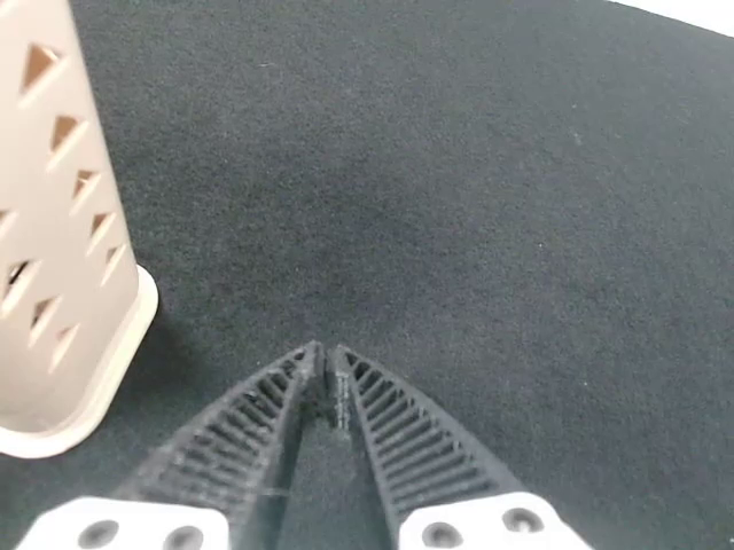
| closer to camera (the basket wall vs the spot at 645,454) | basket wall |
